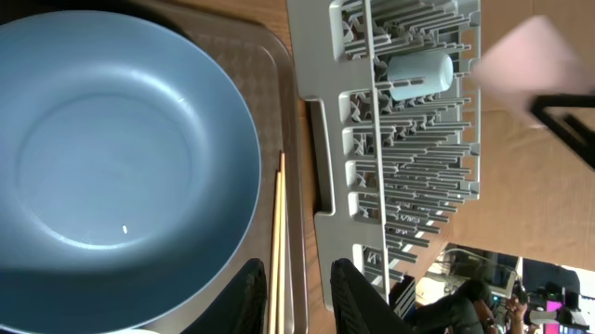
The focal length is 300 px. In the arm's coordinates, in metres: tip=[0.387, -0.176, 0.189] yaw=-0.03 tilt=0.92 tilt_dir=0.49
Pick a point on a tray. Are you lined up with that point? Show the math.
Tray: at (240, 44)
Where the gripper would land if lowered vertically: (102, 202)
Gap right in the picture ~ 0.123 m
Gap up in the picture ~ 0.146 m
Picture right, in the arm's axes = (cos(yaw), sin(yaw)) = (cos(-0.03), sin(-0.03)) = (1.000, -0.030)
Picture up, in the arm's axes = (-sin(yaw), cos(yaw)) = (0.030, 1.000)
Move = gap right * picture right + gap up * picture up = 0.123 * (1.000, -0.030) + 0.146 * (0.030, 1.000) = (0.127, 0.142) m
Target = tip + move = (0.387, -0.176) + (0.127, 0.142) = (0.514, -0.034) m
Distance to move = sqrt(0.127**2 + 0.142**2) = 0.191 m
Lined up (within 0.02 m)? 0.191 >= 0.02, so no
